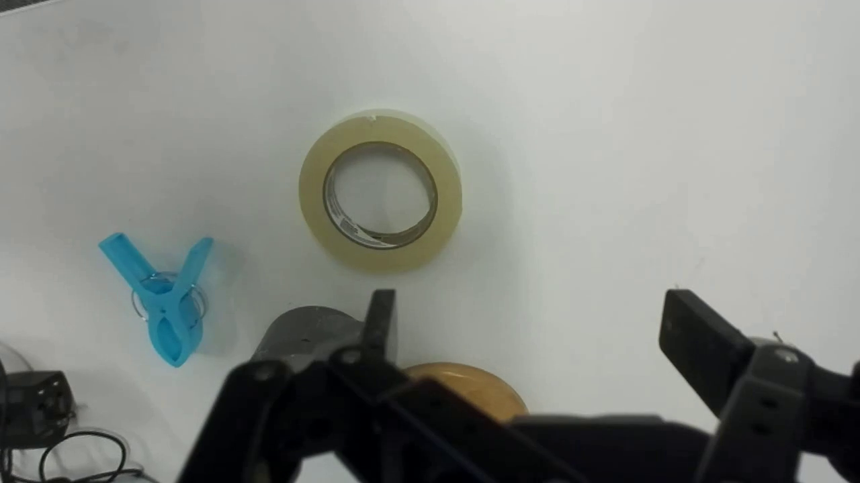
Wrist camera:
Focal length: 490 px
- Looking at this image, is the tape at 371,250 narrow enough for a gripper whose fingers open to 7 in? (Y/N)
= Y
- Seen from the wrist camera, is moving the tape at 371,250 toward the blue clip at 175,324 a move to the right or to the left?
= left
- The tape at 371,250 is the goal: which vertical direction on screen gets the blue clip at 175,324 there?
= up
